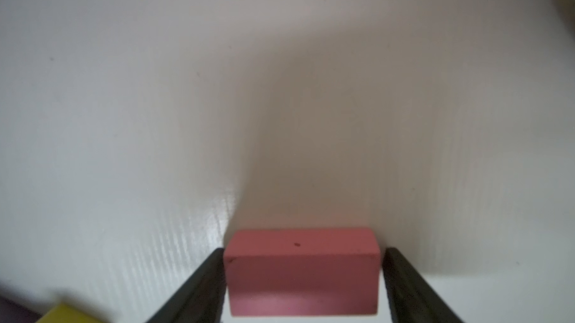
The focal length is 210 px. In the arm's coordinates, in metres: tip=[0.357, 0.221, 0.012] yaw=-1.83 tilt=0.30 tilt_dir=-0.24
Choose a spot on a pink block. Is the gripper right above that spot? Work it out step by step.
Pink block: at (302, 271)
Spot straight below the gripper: (301, 265)
Gap right in the picture ~ 0.001 m
Gap up in the picture ~ 0.008 m (measured parallel to the ground, though from here the point appears below the landing spot)
Picture right, in the arm's axes = (cos(yaw), sin(yaw)) = (cos(-1.83), sin(-1.83)) = (-0.256, -0.967)
Picture up, in the arm's axes = (-sin(yaw), cos(yaw)) = (0.967, -0.256)
Move = gap right * picture right + gap up * picture up = 0.001 * (-0.256, -0.967) + 0.008 * (0.967, -0.256) = (0.007, -0.003) m
Target = tip + move = (0.357, 0.221) + (0.007, -0.003) = (0.364, 0.218) m
Distance to move = sqrt(0.007**2 + (-0.003)**2) = 0.008 m
Lined up (within 0.02 m)? 0.008 < 0.02, so yes
